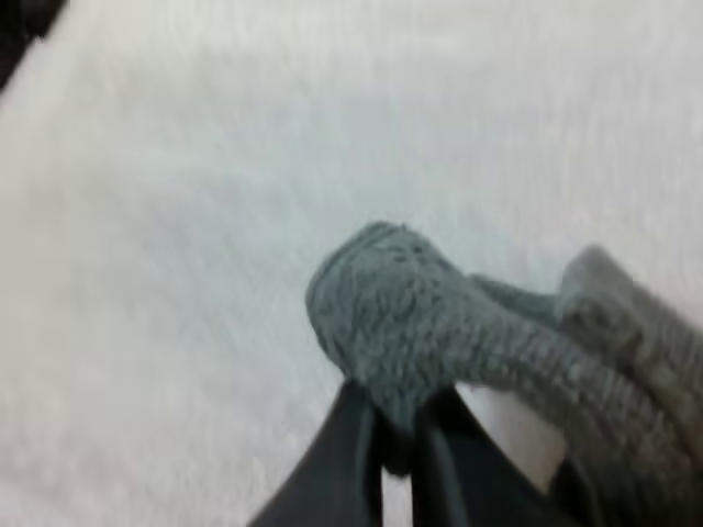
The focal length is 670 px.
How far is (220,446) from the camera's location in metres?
0.29

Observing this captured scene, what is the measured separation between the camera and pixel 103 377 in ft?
1.05

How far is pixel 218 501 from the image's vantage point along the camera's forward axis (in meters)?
0.28

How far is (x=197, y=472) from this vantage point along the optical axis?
28.6cm

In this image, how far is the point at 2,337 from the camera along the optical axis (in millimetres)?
346

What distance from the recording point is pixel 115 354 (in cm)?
32.1

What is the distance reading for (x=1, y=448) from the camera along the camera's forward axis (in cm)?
32.5

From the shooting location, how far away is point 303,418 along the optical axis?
0.28m

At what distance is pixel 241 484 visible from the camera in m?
0.28
